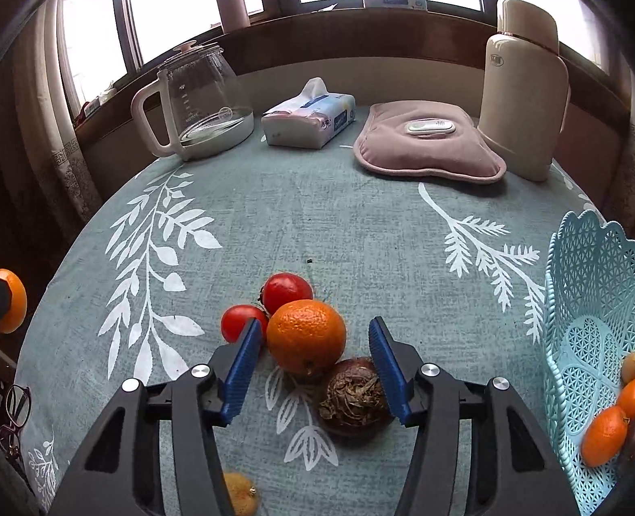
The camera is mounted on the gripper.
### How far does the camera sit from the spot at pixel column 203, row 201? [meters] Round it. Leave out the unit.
0.25

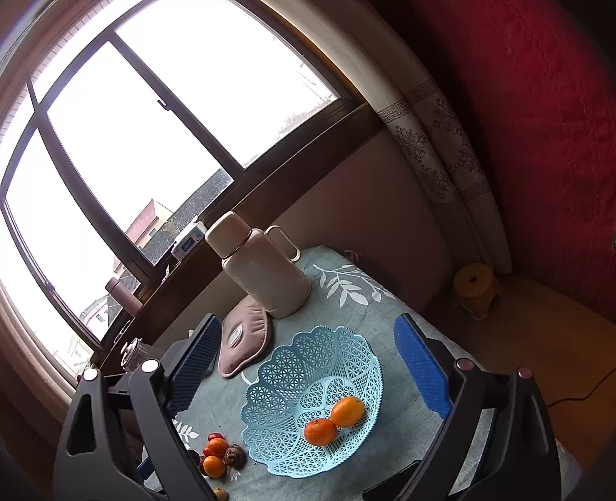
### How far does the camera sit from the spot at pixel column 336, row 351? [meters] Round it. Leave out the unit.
0.32

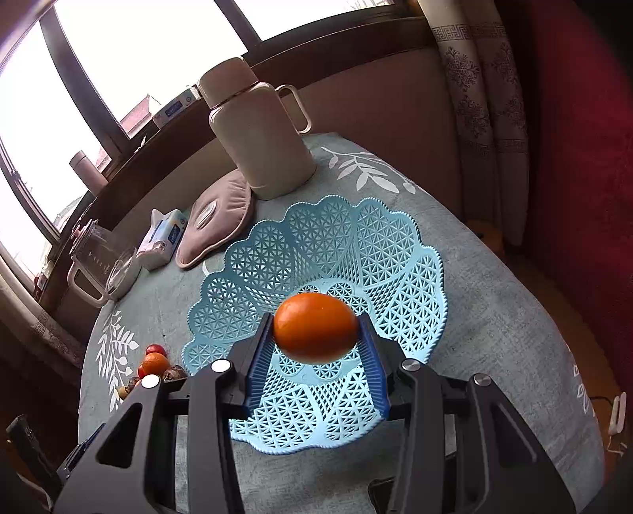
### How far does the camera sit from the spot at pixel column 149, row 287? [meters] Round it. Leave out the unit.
0.41

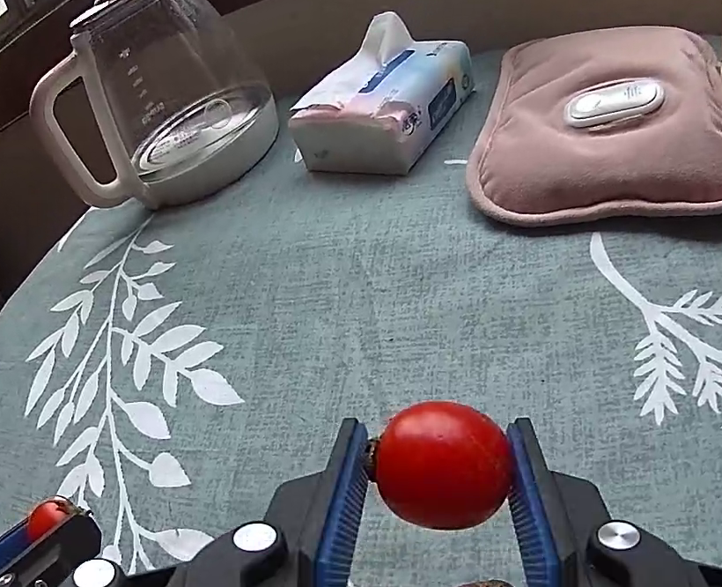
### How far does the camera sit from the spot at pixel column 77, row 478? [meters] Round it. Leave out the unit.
0.26

